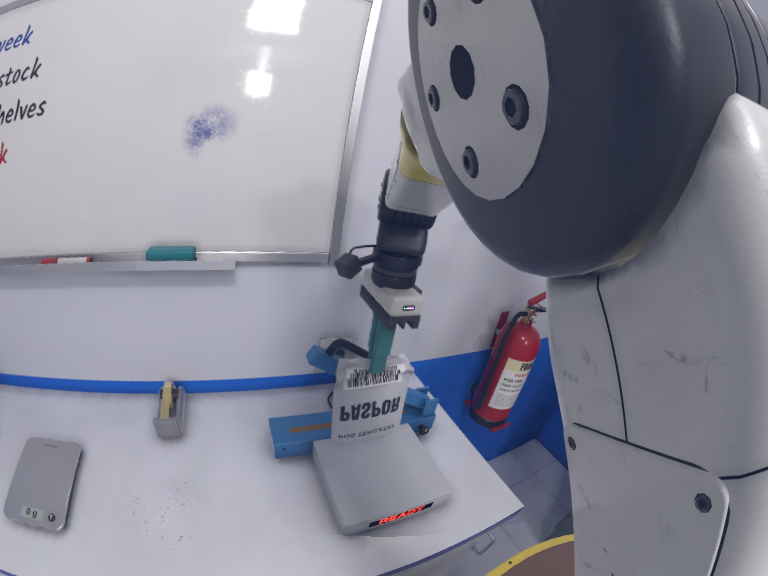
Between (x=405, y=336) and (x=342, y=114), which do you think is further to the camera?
(x=405, y=336)

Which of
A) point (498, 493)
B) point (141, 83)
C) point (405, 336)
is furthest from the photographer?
point (405, 336)

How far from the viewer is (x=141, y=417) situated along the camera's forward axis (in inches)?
21.23

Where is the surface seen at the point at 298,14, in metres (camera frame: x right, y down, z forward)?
(-0.162, -0.520, 0.428)

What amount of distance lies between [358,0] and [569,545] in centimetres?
108.1

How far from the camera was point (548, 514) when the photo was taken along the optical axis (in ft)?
3.887

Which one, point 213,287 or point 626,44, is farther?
point 213,287

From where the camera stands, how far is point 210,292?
0.600m

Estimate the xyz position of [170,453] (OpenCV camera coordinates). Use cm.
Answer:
(-44.2, 34.2, 48.7)

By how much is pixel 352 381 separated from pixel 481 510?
387 mm

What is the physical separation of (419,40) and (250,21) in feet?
1.929

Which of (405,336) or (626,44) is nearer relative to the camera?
(626,44)

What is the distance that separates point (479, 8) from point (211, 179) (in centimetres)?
59.2

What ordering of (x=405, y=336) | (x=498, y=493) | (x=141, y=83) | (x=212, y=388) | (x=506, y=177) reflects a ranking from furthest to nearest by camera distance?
(x=405, y=336)
(x=212, y=388)
(x=498, y=493)
(x=141, y=83)
(x=506, y=177)

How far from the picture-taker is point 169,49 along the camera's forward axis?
36.1cm

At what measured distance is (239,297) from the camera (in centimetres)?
63.3

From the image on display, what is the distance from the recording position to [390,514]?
0.447 meters

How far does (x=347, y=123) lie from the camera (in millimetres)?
566

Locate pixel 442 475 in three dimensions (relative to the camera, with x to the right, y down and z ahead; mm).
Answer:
(115, 367, 538)

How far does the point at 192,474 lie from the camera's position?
0.463 meters

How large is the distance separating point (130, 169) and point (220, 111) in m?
0.202

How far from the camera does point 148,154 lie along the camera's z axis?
430 millimetres

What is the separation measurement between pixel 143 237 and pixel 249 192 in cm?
23.4
